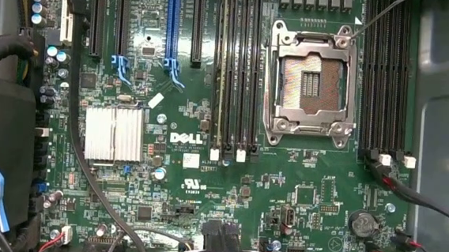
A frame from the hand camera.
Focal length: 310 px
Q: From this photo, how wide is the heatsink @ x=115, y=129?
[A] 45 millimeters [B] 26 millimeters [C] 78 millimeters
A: A
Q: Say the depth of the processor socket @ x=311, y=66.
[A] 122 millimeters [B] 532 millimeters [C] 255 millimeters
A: C
